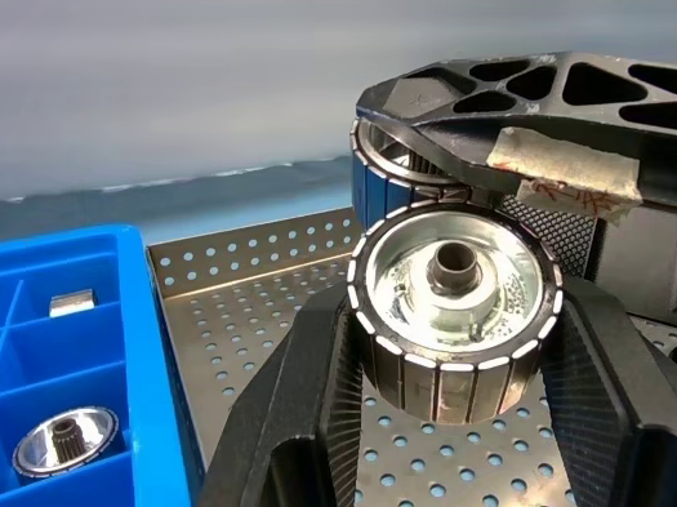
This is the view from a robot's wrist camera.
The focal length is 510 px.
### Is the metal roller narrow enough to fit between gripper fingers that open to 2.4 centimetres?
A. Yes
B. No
B. No

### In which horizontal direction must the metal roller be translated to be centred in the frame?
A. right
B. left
B. left

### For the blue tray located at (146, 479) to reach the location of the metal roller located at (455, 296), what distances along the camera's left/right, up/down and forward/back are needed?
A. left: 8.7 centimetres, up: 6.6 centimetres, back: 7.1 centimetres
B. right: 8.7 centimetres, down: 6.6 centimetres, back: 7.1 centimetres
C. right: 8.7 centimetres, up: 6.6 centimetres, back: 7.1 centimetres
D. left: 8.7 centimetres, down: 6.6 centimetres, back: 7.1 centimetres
C. right: 8.7 centimetres, up: 6.6 centimetres, back: 7.1 centimetres

